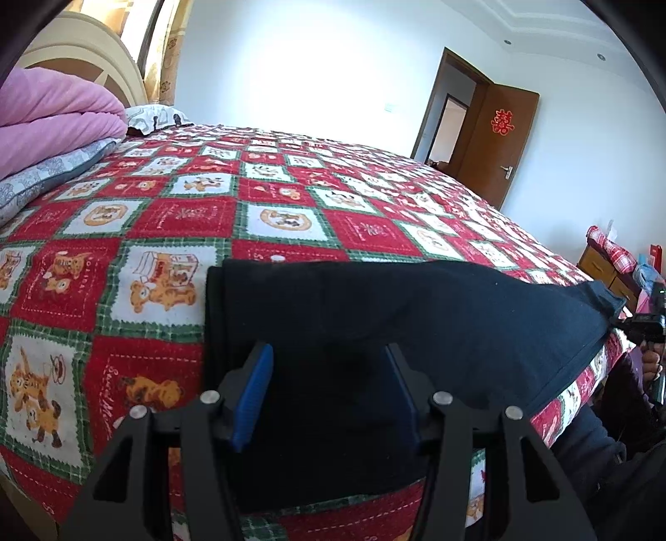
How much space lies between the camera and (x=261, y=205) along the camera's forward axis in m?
0.260

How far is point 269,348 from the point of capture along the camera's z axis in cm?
10.5

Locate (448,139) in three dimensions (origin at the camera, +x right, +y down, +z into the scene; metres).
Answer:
(2.316, -2.717, 3.828)

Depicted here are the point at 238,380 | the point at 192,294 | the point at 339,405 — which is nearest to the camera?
the point at 238,380

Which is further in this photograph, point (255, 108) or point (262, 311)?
point (255, 108)

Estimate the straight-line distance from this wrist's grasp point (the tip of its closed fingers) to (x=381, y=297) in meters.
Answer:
0.048

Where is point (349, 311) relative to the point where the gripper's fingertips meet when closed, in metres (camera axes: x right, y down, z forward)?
(0.013, -0.020, 0.008)

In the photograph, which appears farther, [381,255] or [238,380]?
[381,255]

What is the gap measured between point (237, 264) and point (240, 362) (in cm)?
5.4

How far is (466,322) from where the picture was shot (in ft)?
0.543

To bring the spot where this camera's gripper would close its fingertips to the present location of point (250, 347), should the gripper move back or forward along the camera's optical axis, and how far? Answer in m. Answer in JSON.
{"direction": "back", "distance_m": 0.020}

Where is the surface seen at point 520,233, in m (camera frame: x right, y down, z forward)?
(0.704, -0.184, 0.709)

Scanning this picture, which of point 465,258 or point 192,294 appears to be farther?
point 465,258

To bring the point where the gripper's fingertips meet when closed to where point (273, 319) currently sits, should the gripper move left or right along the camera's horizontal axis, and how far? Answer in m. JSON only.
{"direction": "left", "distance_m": 0.025}

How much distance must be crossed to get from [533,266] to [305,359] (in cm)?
52.1

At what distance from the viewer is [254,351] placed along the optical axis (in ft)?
0.323

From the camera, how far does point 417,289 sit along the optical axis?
168mm

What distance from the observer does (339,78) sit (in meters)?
1.778

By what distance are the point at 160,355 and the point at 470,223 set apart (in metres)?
0.606

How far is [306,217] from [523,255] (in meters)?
0.476

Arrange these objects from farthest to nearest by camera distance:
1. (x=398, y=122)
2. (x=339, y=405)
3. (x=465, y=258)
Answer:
1. (x=398, y=122)
2. (x=465, y=258)
3. (x=339, y=405)

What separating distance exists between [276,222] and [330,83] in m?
2.361

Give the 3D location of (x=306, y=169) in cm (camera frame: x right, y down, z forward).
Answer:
(-3.8, -23.7, 48.9)

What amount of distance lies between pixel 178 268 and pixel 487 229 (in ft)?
1.988

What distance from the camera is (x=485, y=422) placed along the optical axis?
6.0 cm

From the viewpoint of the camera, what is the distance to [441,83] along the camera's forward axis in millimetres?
3064

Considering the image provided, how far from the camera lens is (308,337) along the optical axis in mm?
122
